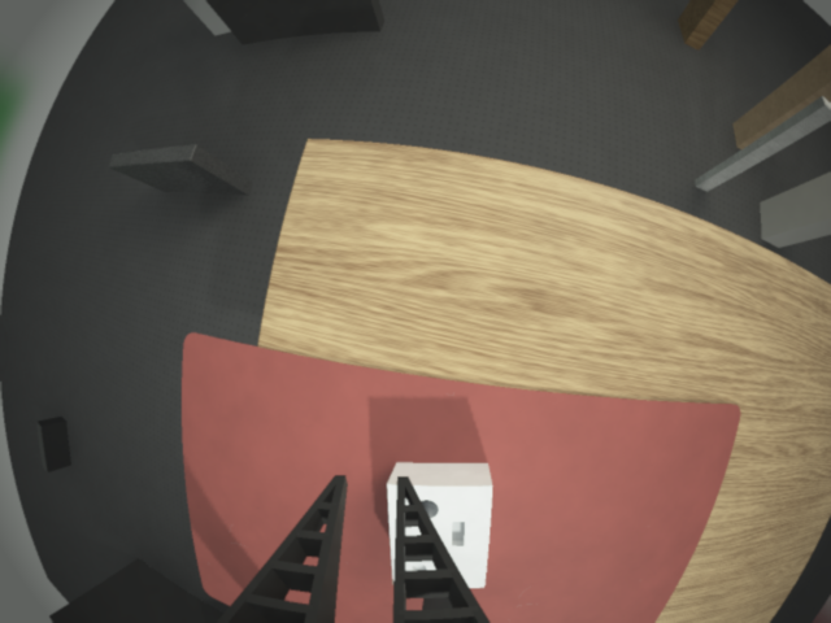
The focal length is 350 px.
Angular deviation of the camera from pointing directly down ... 7 deg
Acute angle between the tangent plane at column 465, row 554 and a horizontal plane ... 0 deg
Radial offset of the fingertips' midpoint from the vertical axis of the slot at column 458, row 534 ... 11.5 centimetres
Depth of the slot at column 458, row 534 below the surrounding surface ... 0.8 centimetres
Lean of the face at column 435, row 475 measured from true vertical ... 0 deg
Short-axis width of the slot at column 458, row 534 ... 1.0 centimetres
